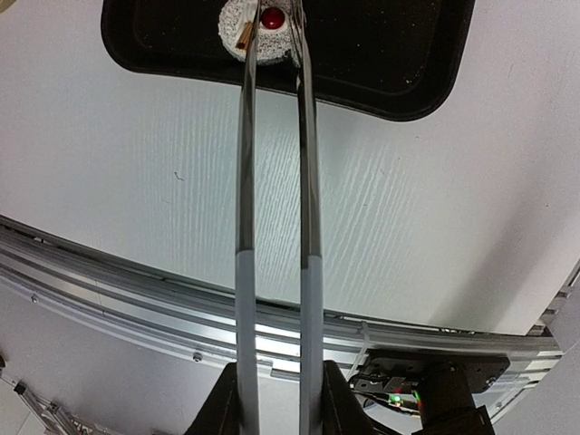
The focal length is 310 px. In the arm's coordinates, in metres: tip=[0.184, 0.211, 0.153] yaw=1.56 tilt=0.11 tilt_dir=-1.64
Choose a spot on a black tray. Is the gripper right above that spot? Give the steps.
Black tray: pixel (390, 54)
Going straight down, the gripper lands at: (302, 194)
Error right in the image ≈ 0.058 m
Error up in the image ≈ 0.106 m
Image right, in the arm's axes = (cos(yaw), sin(yaw)) = (cos(1.56), sin(1.56)) = (0.011, 1.000)
Image up, in the arm's axes = (-sin(yaw), cos(yaw)) = (-1.000, 0.011)
Move = error right × image right + error up × image up = 0.058 × (0.011, 1.000) + 0.106 × (-1.000, 0.011) = (-0.105, 0.059) m
Goal = tip + move = (0.184, 0.211) + (-0.105, 0.059) = (0.079, 0.270) m
Distance to move = √((-0.105)² + 0.059²) = 0.120 m
Lined up (within 0.02 m)? 0.120 ≥ 0.02, so no
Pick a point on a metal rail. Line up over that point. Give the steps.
Metal rail: pixel (135, 281)
Going straight down, the gripper lands at: (302, 194)
Error right in the image ≈ -0.168 m
Error up in the image ≈ -0.097 m
Image right, in the arm's axes = (cos(yaw), sin(yaw)) = (cos(1.56), sin(1.56)) = (0.011, 1.000)
Image up, in the arm's axes = (-sin(yaw), cos(yaw)) = (-1.000, 0.011)
Move = error right × image right + error up × image up = -0.168 × (0.011, 1.000) + (-0.097) × (-1.000, 0.011) = (0.095, -0.169) m
Goal = tip + move = (0.184, 0.211) + (0.095, -0.169) = (0.279, 0.042) m
Distance to move = √(0.095² + (-0.169)²) = 0.194 m
Lined up to begin with (within 0.02 m)? 0.194 ≥ 0.02, so no
